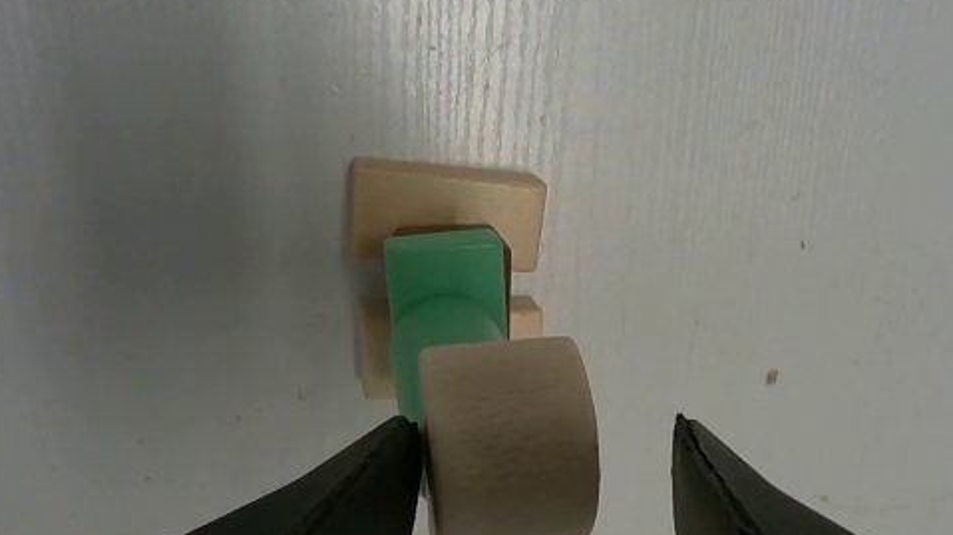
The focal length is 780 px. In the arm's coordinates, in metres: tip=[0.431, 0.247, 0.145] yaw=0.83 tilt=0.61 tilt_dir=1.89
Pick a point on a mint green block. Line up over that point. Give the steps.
Mint green block: at (440, 285)
Spot straight below the gripper: (544, 434)
Gap right in the picture ≈ -0.008 m
Gap up in the picture ≈ 0.010 m
Picture right, in the arm's axes = (cos(yaw), sin(yaw)) = (cos(0.83), sin(0.83)) = (0.675, 0.738)
Picture up, in the arm's axes = (-sin(yaw), cos(yaw)) = (-0.738, 0.675)
Move = gap right * picture right + gap up * picture up = -0.008 * (0.675, 0.738) + 0.010 * (-0.738, 0.675) = (-0.013, 0.001) m
Target = tip + move = (0.431, 0.247) + (-0.013, 0.001) = (0.418, 0.248) m
Length of the move = sqrt((-0.013)^2 + 0.001^2) = 0.013 m
Lined up before the move (within 0.02 m)? 0.013 < 0.02, so yes
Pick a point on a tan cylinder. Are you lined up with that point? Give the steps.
Tan cylinder: at (510, 448)
Spot straight below the gripper: (544, 434)
Gap right in the picture ≈ -0.010 m
Gap up in the picture ≈ 0.005 m
Picture right, in the arm's axes = (cos(yaw), sin(yaw)) = (cos(0.83), sin(0.83)) = (0.675, 0.738)
Picture up, in the arm's axes = (-sin(yaw), cos(yaw)) = (-0.738, 0.675)
Move = gap right * picture right + gap up * picture up = -0.010 * (0.675, 0.738) + 0.005 * (-0.738, 0.675) = (-0.010, -0.004) m
Target = tip + move = (0.431, 0.247) + (-0.010, -0.004) = (0.421, 0.243) m
Length of the move = sqrt((-0.010)^2 + (-0.004)^2) = 0.011 m
Lined up (within 0.02 m)? 0.011 < 0.02, so yes
